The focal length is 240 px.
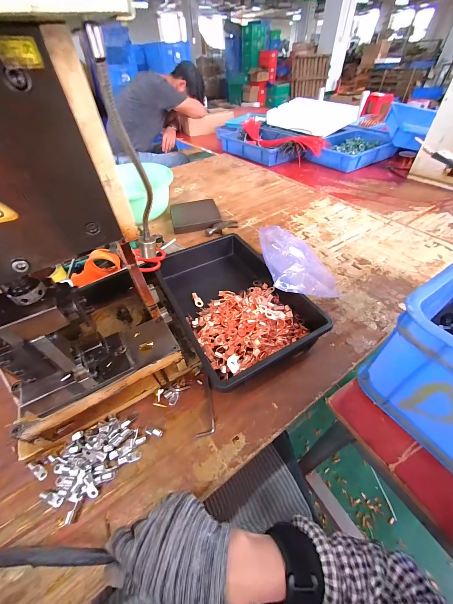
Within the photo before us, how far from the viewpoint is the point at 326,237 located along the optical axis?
723 mm

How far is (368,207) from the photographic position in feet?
2.746

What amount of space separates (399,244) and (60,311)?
821 millimetres

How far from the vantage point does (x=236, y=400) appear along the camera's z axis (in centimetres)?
40.8

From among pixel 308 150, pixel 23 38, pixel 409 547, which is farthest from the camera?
pixel 308 150

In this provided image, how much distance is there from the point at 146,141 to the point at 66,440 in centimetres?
183.9

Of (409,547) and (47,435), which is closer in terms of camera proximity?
(47,435)

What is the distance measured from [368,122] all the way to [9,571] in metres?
2.439

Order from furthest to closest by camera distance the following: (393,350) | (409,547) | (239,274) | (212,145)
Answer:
(212,145), (409,547), (239,274), (393,350)

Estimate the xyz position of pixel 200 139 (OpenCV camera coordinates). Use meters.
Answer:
(-0.182, -1.149, 1.672)

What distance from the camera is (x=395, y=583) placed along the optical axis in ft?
0.779

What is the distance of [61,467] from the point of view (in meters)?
0.350

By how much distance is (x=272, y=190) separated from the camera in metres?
0.963

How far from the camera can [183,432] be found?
1.237 feet

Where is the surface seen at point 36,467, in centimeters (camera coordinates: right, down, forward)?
(-28.3, 24.7, 35.2)

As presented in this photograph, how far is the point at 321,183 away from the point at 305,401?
3.222 ft

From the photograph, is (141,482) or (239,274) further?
(239,274)

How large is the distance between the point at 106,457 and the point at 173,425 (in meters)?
0.102

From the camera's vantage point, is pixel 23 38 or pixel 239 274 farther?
pixel 239 274

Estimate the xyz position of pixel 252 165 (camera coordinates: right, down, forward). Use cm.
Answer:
(12.8, -66.1, 114.4)

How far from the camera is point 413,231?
28.62 inches

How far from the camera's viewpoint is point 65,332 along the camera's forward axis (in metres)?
0.425

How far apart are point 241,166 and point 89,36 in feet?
3.700
